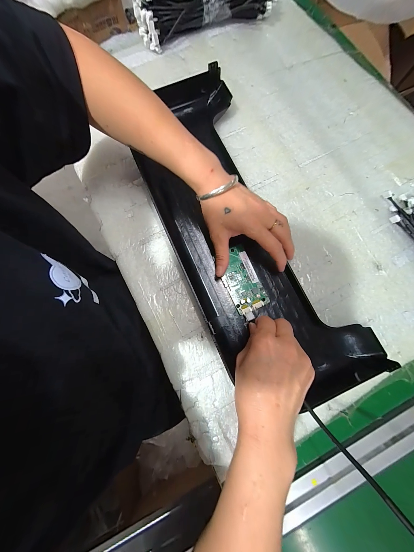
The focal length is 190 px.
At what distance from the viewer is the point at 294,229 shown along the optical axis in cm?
29.9

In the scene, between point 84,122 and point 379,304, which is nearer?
point 84,122

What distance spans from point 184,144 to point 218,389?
0.987 feet

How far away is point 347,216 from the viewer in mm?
304

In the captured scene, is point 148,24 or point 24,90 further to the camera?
point 148,24

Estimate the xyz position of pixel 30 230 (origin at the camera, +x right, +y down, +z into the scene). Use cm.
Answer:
(-17.5, -4.5, 19.0)

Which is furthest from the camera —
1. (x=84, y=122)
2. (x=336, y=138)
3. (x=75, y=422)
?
(x=336, y=138)

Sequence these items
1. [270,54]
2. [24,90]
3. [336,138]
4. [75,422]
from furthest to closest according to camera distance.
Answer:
[270,54]
[336,138]
[75,422]
[24,90]

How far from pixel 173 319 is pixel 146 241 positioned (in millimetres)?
126

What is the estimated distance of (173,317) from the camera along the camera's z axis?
0.27 meters

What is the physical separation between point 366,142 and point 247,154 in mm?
213

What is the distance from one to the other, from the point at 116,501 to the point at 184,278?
2.924ft

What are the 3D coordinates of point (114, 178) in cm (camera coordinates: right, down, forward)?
(-15.3, -16.1, 31.9)

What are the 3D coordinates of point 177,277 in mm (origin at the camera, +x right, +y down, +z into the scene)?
(-43, 2, 285)

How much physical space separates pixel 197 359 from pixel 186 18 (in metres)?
0.61

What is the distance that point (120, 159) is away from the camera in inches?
12.64

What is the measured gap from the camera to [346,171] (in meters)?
0.32

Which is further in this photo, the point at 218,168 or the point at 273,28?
the point at 273,28

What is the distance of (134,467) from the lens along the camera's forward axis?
74.9cm

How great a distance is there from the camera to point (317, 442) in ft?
0.81

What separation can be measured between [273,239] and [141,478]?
3.203 feet

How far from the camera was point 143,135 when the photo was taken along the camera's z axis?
0.20 m

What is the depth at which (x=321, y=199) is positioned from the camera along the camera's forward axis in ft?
1.02
